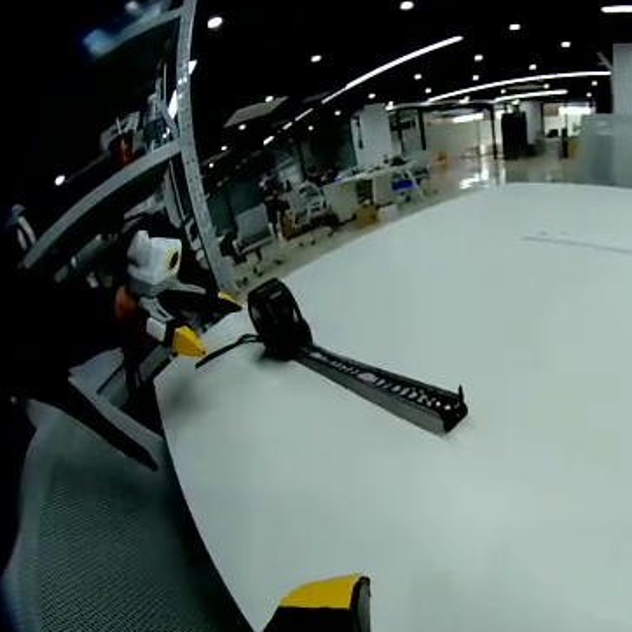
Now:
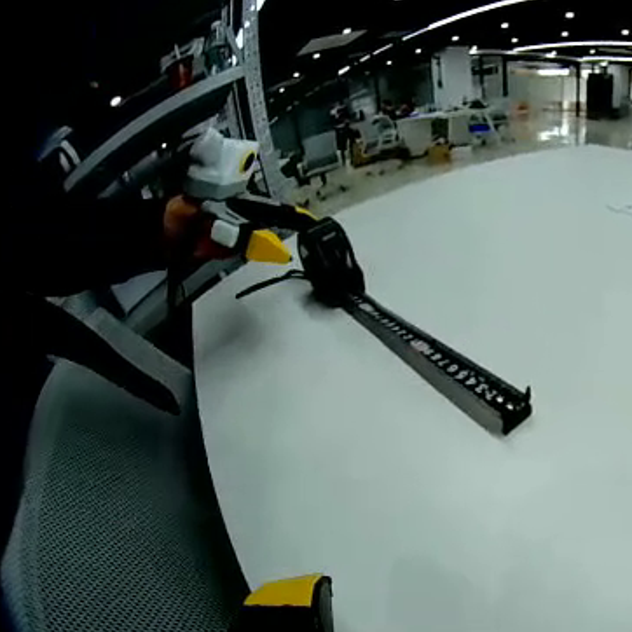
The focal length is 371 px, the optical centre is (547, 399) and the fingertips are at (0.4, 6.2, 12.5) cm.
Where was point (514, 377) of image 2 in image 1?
[448, 385]
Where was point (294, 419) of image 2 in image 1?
[262, 458]
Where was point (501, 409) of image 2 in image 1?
[441, 411]
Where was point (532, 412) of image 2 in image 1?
[468, 410]
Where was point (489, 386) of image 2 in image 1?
[428, 396]
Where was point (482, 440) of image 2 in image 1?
[427, 442]
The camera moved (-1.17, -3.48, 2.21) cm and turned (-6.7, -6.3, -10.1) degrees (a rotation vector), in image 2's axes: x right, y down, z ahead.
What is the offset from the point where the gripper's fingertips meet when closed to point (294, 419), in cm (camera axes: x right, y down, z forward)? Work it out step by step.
Same point in image 1: (262, 458)
Lens distortion: significant, but it mostly cancels in the depth
With the camera's turn undone = (262, 458) rotated by (6.7, 6.3, 10.1) degrees = (321, 368)
Parallax in y = 368 - 419 = -51 px
Pixels from centre = 368 - 399 = -31 px
Depth = (focal length * move down - pixels from centre * move ahead) / parallax = (371 * (-3.48) - (-31) * 2.21) / (-51) = (-1291.08 - (-68.51)) / (-51) = -1222.57 / (-51) = 24.0 cm
Right of the camera ≈ -19.7 cm
Down from the camera ≈ 1.5 cm
Offset = (right, down, depth) - fingertips = (-19.7, 1.5, 24.0) - (0.4, 6.2, 12.5) = (-20.1, -4.7, 11.5) cm
Would the fingertips close on that exact spot? no
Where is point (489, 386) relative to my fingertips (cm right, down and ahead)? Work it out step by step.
Same point in image 1: (428, 396)
Lens distortion: small
With the camera's turn undone = (428, 396) rotated by (6.7, 6.3, 10.1) degrees = (477, 336)
Parallax in y = 336 - 386 = -50 px
Pixels from centre = 336 - 399 = -63 px
Depth = (focal length * move down - pixels from centre * move ahead) / parallax = (371 * (-3.48) - (-63) * 2.21) / (-50) = (-1291.08 - (-139.23)) / (-50) = -1151.85 / (-50) = 23.0 cm
Right of the camera = (x - centre x) * depth / focal length = (489 - 547) * 23.0 / 371 = -3.6 cm
Down from the camera = (y - centre y) * depth / focal length = (386 - 399) * 23.0 / 371 = -0.8 cm
Offset = (right, down, depth) - fingertips = (-3.6, -0.8, 23.0) - (0.4, 6.2, 12.5) = (-4.0, -7.0, 10.5) cm
Would the fingertips close on that exact spot? no
